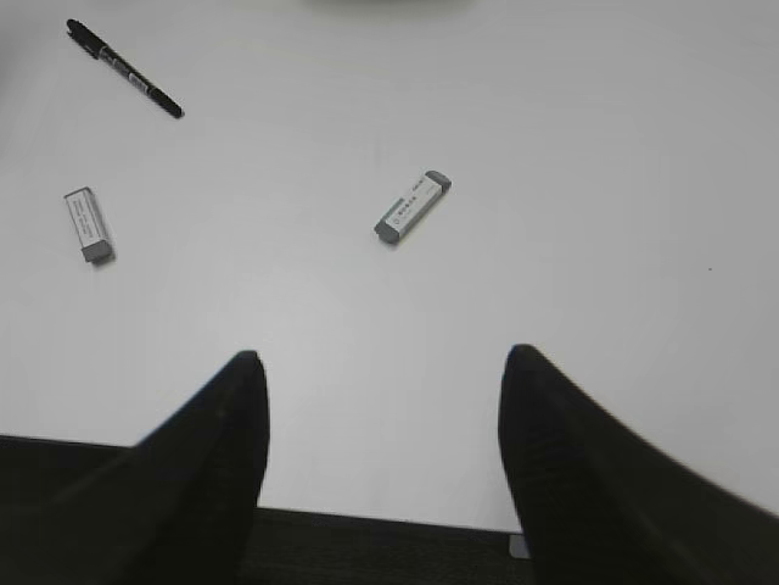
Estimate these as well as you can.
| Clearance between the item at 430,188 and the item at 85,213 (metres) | 0.168 |
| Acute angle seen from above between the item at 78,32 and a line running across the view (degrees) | 43 |
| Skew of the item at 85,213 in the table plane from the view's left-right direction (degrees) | 63 |
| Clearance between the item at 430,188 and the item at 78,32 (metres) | 0.175 |
